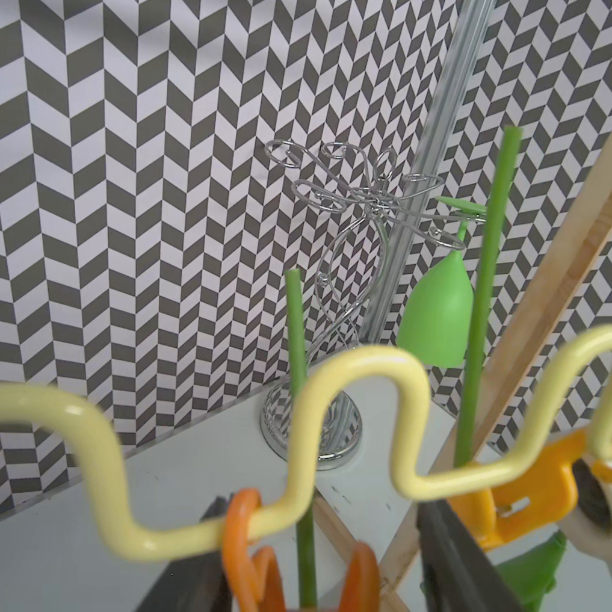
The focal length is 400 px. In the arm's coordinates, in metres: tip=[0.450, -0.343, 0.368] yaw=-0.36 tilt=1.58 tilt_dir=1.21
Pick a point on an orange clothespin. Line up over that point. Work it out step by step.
Orange clothespin: pixel (251, 568)
Spot straight below the gripper: (307, 510)
Error right in the picture ≈ -0.013 m
Error up in the picture ≈ -0.020 m
Picture right, in the arm's axes = (cos(yaw), sin(yaw)) = (cos(-0.36), sin(-0.36)) = (0.936, -0.352)
Picture up, in the arm's axes = (-sin(yaw), cos(yaw)) = (0.352, 0.936)
Move = error right × picture right + error up × picture up = -0.013 × (0.936, -0.352) + (-0.020) × (0.352, 0.936) = (-0.019, -0.014) m
New position = tip + move = (0.450, -0.343) + (-0.019, -0.014) = (0.431, -0.357) m
Length of the move = √((-0.019)² + (-0.014)²) = 0.024 m
Lined up before the move (within 0.02 m)? 0.024 ≥ 0.02, so no
